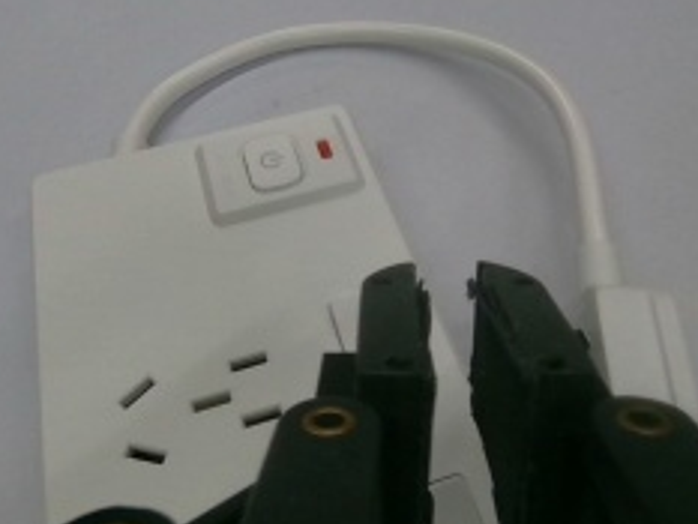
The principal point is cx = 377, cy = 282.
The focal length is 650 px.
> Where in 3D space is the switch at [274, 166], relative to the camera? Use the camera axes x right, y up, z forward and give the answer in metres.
(-0.026, 0.029, 0.164)
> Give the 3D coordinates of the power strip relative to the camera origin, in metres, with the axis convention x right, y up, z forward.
(-0.040, 0.011, 0.156)
